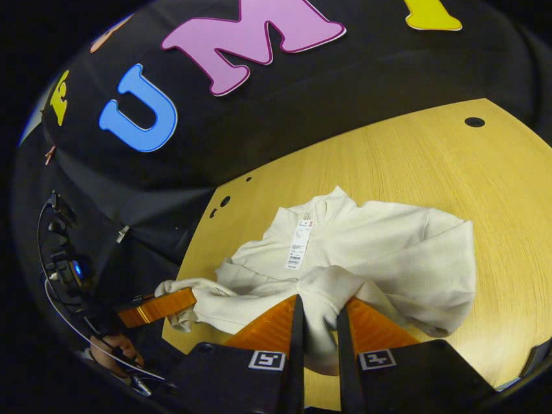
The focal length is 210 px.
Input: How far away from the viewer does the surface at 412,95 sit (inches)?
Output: roughly 17 inches
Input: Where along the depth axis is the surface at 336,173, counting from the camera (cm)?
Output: roughly 50 centimetres
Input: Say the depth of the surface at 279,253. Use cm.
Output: roughly 43 centimetres
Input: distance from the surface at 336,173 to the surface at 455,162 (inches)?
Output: roughly 11 inches
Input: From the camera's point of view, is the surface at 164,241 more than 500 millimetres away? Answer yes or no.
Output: yes
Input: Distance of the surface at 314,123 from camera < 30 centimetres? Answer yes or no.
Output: no
